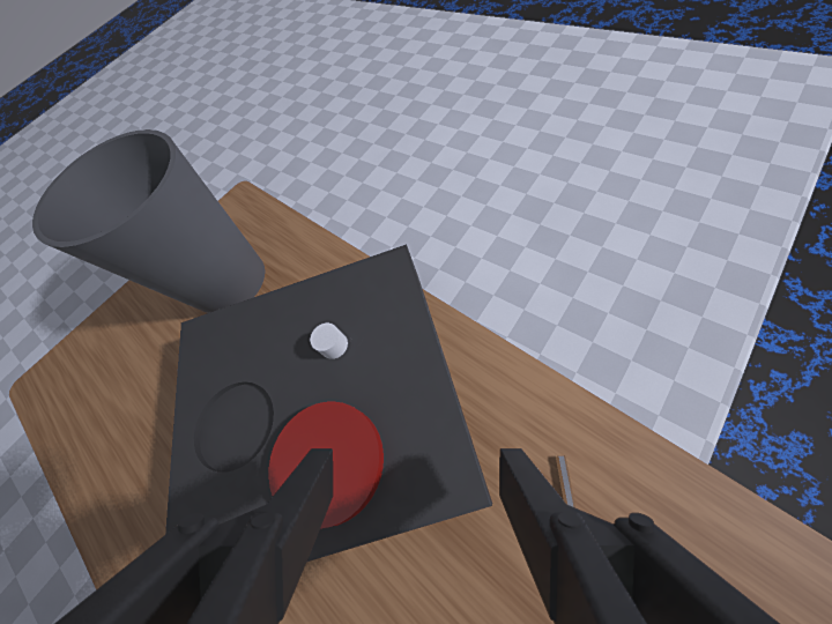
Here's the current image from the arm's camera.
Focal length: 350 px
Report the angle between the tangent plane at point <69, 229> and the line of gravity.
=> about 7°
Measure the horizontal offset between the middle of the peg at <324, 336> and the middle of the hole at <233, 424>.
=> about 6 centimetres
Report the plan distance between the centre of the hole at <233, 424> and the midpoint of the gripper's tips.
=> about 10 centimetres
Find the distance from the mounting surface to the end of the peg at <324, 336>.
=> about 1 centimetre
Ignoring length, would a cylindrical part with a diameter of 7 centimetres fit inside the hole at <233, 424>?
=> no
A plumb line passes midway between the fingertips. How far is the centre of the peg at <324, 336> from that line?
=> about 8 centimetres
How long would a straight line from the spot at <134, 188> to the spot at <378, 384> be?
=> about 19 centimetres
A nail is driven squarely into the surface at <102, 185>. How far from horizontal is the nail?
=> about 7°
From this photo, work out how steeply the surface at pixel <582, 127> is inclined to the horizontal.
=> about 0°
